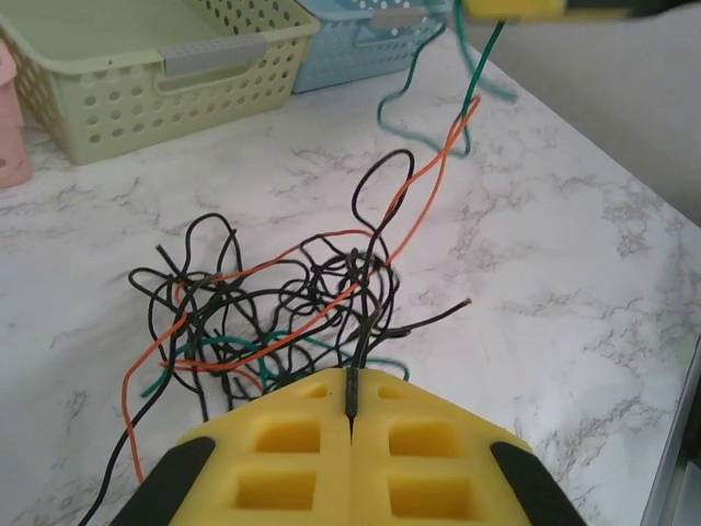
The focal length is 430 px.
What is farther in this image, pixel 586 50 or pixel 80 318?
pixel 586 50

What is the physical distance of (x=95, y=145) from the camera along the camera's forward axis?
28.3 cm

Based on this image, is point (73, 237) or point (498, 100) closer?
point (73, 237)

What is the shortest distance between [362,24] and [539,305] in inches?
11.50

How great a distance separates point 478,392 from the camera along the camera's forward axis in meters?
0.291

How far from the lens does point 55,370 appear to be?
8.51 inches

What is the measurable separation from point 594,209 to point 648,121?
0.712 ft

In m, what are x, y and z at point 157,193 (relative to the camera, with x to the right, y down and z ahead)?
(-0.135, -0.048, 0.299)

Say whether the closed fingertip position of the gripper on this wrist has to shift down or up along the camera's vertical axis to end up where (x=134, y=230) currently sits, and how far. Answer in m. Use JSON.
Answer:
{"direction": "up", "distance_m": 0.050}

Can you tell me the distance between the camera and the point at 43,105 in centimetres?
26.4

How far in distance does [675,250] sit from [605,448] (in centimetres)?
30.8

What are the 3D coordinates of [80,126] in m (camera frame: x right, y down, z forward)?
(-0.167, -0.084, 0.263)

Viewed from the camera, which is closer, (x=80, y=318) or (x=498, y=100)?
(x=80, y=318)

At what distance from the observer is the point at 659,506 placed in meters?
0.285

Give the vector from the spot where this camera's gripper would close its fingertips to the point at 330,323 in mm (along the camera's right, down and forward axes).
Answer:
(-13, 10, 182)

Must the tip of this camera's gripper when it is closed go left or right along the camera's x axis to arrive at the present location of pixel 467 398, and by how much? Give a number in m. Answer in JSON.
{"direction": "right", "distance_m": 0.079}

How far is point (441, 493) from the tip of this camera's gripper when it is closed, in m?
0.037

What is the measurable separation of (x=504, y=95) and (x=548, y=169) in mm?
138

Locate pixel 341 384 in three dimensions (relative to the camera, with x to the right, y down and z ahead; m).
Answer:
(-0.001, 0.024, 0.083)

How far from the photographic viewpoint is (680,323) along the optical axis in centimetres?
41.1

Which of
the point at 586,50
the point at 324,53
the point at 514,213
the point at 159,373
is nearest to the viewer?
the point at 159,373

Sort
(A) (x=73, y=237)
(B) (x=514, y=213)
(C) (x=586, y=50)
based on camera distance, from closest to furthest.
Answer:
(A) (x=73, y=237), (B) (x=514, y=213), (C) (x=586, y=50)

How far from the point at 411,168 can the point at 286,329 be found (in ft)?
0.690

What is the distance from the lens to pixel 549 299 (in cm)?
36.9

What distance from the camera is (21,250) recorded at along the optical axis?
245 mm

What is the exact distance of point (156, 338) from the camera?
24.0cm

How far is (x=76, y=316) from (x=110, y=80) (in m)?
0.138
